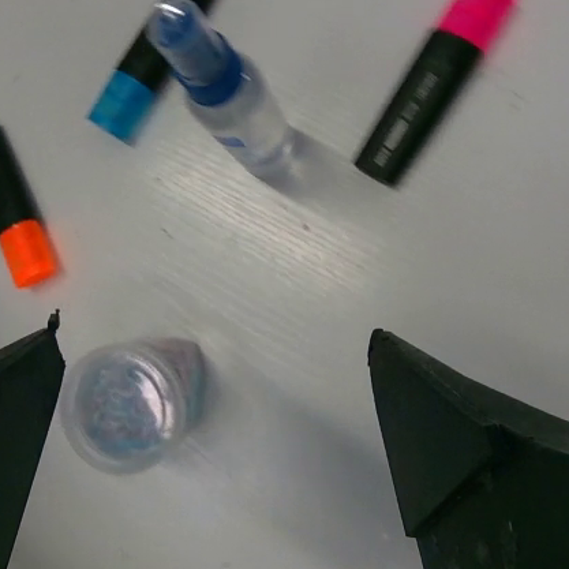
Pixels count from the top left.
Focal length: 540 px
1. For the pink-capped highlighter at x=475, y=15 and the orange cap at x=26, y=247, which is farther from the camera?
orange cap
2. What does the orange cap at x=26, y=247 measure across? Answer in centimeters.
2.5
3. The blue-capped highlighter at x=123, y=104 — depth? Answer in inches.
11.5
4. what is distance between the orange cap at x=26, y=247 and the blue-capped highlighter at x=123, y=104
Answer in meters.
0.097
